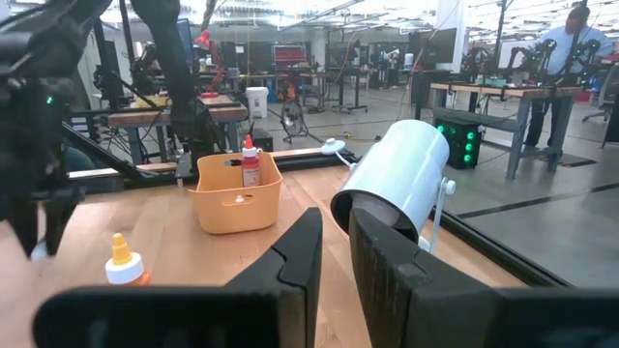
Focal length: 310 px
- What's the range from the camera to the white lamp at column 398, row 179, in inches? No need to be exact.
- 14 in.
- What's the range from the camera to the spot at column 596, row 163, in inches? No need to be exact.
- 121 in.
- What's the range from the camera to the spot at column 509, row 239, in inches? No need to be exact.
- 73 in.
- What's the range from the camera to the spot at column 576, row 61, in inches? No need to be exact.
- 110 in.
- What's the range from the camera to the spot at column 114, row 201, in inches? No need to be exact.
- 24 in.
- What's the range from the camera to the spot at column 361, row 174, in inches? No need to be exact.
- 14 in.
